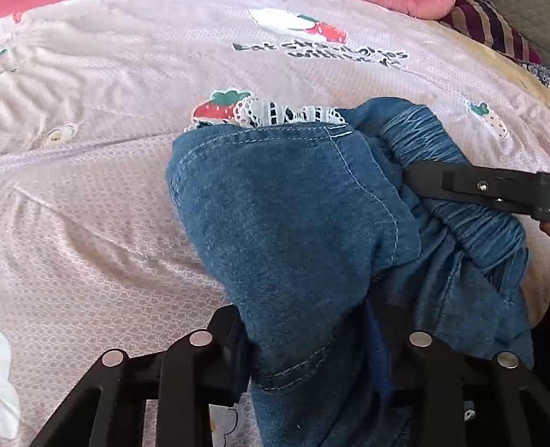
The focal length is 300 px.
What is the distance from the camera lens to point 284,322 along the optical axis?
92 mm

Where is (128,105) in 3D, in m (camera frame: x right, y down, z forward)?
(-0.131, -0.101, 0.226)

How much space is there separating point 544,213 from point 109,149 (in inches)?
9.96

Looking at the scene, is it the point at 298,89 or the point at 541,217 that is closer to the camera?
the point at 541,217

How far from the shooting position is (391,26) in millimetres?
460

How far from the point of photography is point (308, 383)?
0.092 m

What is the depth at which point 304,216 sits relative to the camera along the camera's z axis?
112mm

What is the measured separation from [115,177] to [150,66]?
16.6cm

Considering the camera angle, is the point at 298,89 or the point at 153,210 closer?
the point at 153,210

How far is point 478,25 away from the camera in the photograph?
720 millimetres

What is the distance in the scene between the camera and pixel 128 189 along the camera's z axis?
16.9 centimetres

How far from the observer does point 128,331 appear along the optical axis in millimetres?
120

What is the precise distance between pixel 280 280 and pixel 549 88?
1.241 meters

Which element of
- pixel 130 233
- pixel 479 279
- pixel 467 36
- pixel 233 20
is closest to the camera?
pixel 479 279

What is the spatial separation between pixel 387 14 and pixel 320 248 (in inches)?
26.59

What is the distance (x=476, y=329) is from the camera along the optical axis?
0.102 meters

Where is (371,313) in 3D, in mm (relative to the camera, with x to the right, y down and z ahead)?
(31, 30, 92)

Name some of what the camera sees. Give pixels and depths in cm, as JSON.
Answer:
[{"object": "striped pillow", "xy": [489, 28], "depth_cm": 70.6}, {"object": "folded denim pants", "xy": [289, 217], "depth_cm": 11.0}, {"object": "elastic waistband", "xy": [460, 212], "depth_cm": 12.1}, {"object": "pink quilted bedspread", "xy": [81, 192], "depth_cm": 16.3}]
